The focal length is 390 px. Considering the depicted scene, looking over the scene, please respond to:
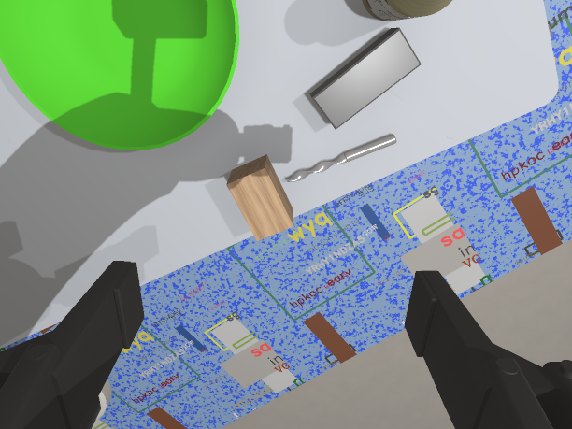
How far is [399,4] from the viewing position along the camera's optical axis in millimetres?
240

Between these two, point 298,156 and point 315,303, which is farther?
point 315,303

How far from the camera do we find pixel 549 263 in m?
1.36

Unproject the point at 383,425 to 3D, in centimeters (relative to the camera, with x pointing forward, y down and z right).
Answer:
(169.4, 91.9, 42.5)

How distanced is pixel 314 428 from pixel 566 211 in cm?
161.3

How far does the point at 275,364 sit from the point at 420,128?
1.048 feet

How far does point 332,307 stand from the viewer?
0.44 metres

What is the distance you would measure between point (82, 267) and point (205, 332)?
15.3 centimetres

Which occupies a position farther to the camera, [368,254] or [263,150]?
[368,254]

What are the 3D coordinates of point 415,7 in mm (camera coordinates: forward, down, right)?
(236, -125, 78)

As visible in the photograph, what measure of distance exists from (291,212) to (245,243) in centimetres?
6.9

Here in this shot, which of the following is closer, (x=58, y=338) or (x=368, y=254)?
(x=58, y=338)

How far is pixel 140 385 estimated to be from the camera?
0.49 metres

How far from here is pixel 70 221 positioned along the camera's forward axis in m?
0.39

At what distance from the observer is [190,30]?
318 millimetres

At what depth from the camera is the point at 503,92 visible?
1.135 ft

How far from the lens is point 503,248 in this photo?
0.41m
